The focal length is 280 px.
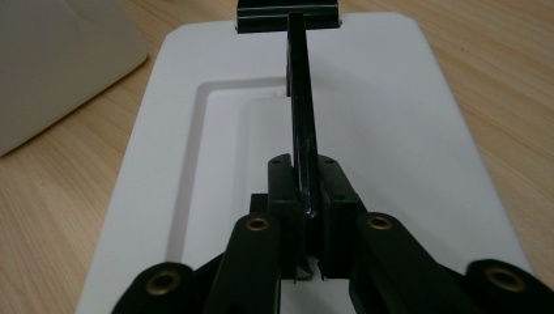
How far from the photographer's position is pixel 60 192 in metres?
0.213

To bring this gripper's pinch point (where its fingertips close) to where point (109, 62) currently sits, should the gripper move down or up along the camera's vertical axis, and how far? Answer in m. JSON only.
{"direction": "up", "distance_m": 0.086}

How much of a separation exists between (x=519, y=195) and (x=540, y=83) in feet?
0.306

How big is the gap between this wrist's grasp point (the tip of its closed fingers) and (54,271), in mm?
191

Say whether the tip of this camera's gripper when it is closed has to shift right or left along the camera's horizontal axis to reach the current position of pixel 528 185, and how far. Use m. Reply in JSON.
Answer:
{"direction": "right", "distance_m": 0.155}

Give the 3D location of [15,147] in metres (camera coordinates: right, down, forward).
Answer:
(-0.211, -0.009, 0.228)

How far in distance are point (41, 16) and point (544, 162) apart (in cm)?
33.9

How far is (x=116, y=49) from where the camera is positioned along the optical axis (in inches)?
8.88

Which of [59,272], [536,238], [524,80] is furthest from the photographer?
[524,80]

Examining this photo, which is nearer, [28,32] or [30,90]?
[28,32]

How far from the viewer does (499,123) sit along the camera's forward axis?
201 millimetres

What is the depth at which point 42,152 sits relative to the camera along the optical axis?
22.8cm

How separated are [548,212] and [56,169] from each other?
0.345m

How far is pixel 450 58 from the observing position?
0.226 m

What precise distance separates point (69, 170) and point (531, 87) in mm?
355

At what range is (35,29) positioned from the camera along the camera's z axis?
0.592 feet

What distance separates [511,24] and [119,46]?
0.319 m

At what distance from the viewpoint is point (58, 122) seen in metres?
0.238

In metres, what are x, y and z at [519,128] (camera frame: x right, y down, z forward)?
(0.171, -0.020, 0.198)

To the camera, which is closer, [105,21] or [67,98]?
[105,21]

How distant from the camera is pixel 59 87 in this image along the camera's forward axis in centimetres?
21.6

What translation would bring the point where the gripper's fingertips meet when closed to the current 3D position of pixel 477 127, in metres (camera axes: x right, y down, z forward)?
(0.135, -0.030, 0.089)

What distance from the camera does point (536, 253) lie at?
0.548 ft

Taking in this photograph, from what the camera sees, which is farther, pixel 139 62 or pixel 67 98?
pixel 139 62

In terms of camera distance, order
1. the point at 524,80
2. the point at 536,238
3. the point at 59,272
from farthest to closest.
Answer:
the point at 524,80, the point at 59,272, the point at 536,238

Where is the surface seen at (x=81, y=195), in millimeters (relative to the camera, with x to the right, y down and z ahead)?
(-145, 28, 210)

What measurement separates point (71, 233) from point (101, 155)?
0.061 meters
